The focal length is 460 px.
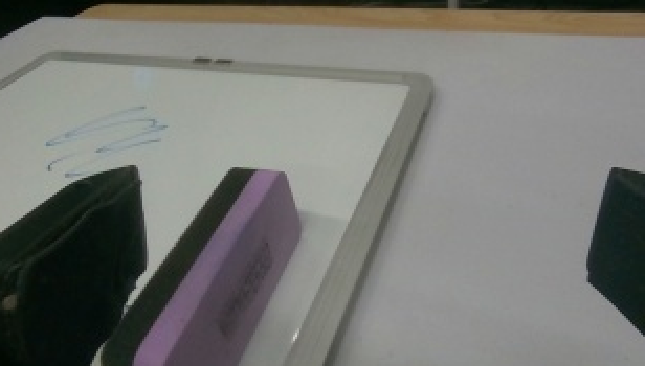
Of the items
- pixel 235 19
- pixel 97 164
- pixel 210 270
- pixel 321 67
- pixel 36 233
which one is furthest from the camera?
pixel 235 19

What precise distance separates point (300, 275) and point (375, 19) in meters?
0.371

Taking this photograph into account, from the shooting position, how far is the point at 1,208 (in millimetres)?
320

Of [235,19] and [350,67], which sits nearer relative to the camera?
[350,67]

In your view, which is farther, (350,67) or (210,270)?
(350,67)

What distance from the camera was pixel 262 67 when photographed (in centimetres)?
40.9

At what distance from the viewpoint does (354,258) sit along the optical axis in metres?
0.240

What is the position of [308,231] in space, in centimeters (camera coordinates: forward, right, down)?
(26.2, -0.8, 2.7)

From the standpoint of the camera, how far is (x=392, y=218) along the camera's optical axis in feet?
0.871

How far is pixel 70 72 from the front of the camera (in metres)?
0.474

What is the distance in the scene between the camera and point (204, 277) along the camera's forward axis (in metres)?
0.182

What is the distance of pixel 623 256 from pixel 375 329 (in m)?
0.148

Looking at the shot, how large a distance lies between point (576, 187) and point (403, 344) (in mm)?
141

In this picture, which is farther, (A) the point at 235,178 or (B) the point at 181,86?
(B) the point at 181,86

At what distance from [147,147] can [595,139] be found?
31.5cm

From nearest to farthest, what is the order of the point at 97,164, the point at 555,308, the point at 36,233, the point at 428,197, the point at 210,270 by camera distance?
the point at 36,233, the point at 210,270, the point at 555,308, the point at 428,197, the point at 97,164

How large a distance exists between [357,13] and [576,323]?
1.426 feet

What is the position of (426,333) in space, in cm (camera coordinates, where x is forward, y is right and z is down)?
(21.2, 4.7, 6.9)

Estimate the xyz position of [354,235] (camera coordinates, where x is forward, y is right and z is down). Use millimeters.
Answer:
(252, 18, 28)

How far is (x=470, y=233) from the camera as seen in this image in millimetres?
250

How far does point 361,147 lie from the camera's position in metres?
0.310

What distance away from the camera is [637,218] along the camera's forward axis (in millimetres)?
78

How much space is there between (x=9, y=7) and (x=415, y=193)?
0.963 meters
